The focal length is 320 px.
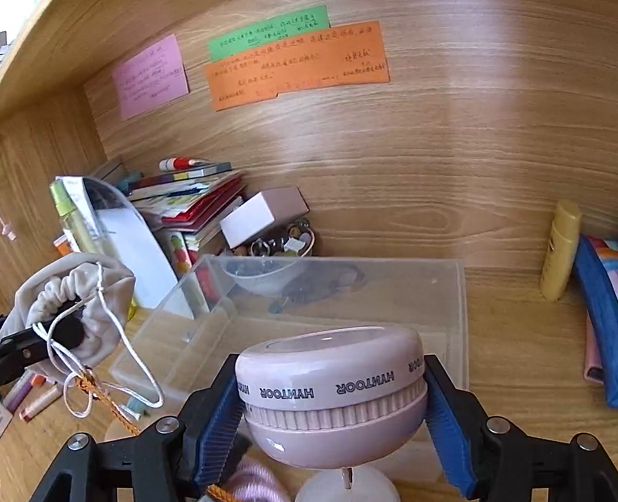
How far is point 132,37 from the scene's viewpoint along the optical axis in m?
0.318

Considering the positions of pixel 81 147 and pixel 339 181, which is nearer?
pixel 339 181

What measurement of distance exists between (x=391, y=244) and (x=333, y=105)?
16.9 cm

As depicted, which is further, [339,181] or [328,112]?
[339,181]

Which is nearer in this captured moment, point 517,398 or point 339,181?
point 517,398

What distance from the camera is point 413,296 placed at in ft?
0.892

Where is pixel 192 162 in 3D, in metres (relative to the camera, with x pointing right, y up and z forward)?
(-0.149, 0.114, 0.384)

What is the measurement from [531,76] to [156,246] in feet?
1.336

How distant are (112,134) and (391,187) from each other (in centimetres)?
44.0

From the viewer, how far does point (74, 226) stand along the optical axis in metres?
0.330

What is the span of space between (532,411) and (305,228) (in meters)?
0.297

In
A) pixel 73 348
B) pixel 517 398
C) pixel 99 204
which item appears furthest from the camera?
pixel 99 204

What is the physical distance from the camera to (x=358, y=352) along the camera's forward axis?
7.6 cm

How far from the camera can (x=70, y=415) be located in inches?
10.50

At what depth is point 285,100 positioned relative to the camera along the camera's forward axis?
0.323 metres

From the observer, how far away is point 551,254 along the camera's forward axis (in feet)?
0.815

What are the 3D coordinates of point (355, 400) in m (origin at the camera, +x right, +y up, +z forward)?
(0.011, -0.036, 0.072)

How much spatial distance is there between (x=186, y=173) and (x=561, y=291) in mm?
433

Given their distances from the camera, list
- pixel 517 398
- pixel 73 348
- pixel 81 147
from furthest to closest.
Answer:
pixel 81 147
pixel 517 398
pixel 73 348

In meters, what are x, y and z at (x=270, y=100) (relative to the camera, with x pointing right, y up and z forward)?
(-0.044, 0.165, 0.329)

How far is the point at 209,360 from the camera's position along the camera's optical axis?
31.0cm

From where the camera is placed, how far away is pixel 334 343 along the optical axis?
0.085m

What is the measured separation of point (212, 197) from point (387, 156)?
191 millimetres
